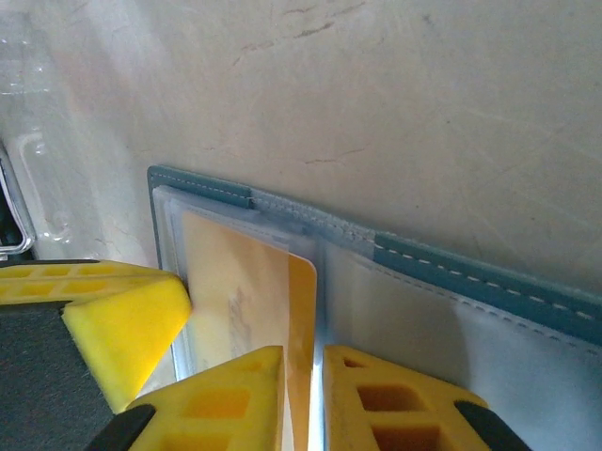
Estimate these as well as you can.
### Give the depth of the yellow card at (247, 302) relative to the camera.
About 0.110 metres

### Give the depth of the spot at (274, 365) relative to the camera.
About 0.079 metres

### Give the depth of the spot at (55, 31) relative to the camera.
About 0.163 metres

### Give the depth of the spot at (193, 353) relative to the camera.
About 0.153 metres

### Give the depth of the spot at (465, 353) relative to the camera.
About 0.072 metres

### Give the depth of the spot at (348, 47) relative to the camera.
About 0.071 metres

